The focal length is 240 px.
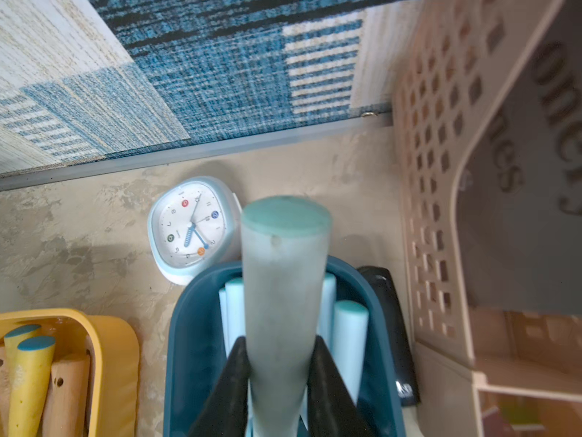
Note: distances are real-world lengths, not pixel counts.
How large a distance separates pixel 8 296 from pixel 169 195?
0.815ft

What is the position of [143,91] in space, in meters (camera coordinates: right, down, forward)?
(-0.158, -0.126, 0.252)

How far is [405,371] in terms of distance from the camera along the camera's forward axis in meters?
0.198

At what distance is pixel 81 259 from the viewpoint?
0.286 m

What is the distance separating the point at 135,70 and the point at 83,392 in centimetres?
28.1

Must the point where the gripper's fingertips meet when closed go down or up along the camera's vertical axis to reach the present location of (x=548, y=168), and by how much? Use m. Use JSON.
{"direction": "up", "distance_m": 0.073}

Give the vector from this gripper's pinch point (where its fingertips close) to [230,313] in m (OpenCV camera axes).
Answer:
(-0.046, 0.024, 0.108)

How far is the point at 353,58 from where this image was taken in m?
0.249

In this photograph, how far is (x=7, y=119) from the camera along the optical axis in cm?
26.3

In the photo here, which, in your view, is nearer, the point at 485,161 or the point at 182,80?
the point at 485,161

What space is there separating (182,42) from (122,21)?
0.046 metres

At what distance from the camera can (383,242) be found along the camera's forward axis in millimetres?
258

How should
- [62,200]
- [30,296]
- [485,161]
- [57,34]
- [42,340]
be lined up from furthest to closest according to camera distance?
[62,200] > [30,296] > [42,340] > [57,34] > [485,161]

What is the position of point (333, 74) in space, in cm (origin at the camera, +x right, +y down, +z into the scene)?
(4.5, -14.3, 26.3)

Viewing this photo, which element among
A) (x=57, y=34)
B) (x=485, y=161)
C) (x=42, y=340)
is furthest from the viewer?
(x=42, y=340)

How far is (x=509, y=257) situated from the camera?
153mm

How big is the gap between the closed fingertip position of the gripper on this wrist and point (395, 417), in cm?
12.1

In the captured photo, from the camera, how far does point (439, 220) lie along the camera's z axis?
0.184 m

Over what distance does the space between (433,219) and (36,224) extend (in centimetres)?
45.9

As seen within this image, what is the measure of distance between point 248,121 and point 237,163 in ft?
0.184

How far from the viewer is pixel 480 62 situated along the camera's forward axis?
0.140 metres

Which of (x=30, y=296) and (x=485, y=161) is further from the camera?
(x=30, y=296)

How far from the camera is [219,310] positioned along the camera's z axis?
24.4cm

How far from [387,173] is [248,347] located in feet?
0.801

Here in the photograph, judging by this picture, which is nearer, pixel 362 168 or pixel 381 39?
pixel 381 39

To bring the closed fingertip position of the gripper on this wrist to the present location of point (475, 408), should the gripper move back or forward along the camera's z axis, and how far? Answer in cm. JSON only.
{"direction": "forward", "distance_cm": 4.2}

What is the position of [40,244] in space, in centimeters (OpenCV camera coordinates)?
(-32.3, 3.2, 29.6)
